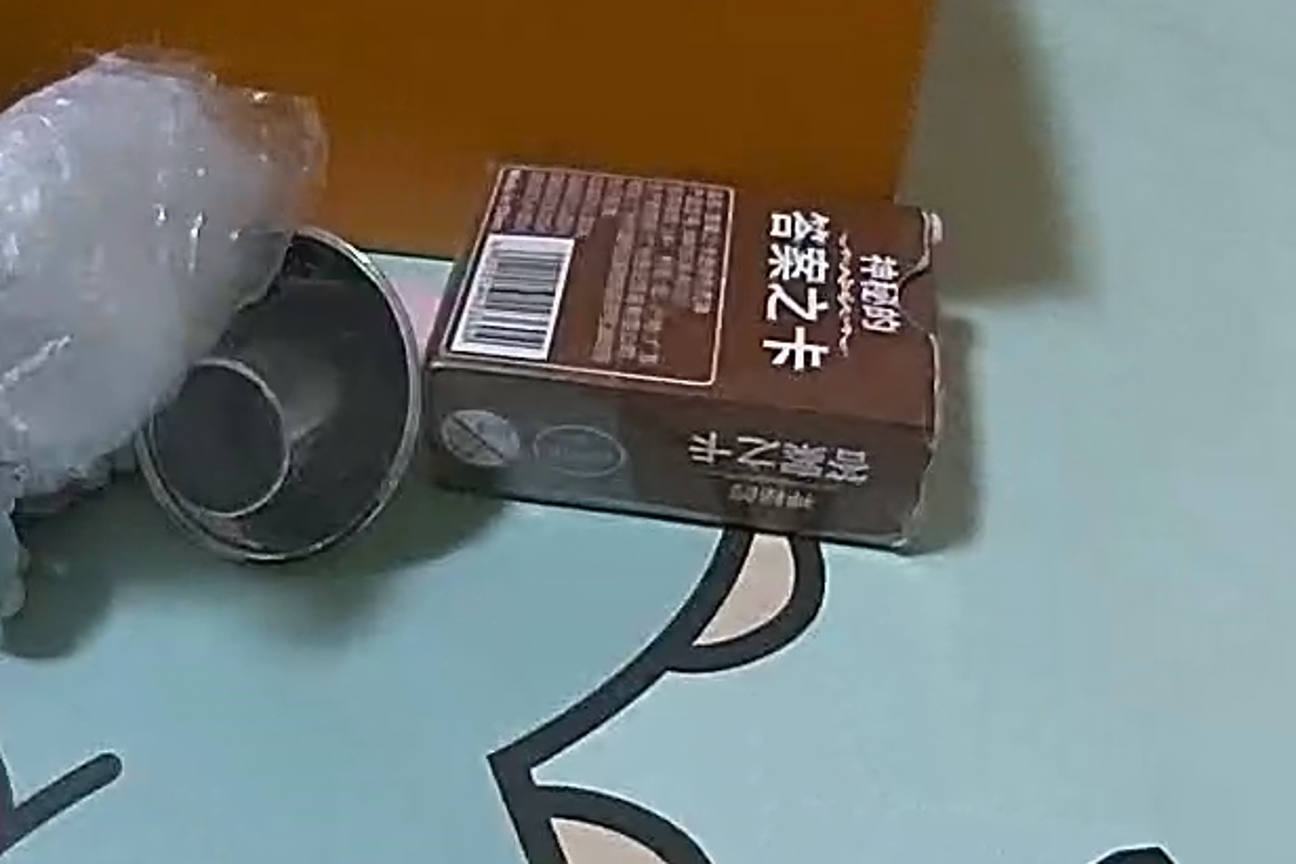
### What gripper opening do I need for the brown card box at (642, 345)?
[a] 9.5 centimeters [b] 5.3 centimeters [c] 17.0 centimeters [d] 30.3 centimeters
b

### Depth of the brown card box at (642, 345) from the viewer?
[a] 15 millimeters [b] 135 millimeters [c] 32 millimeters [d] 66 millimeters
b

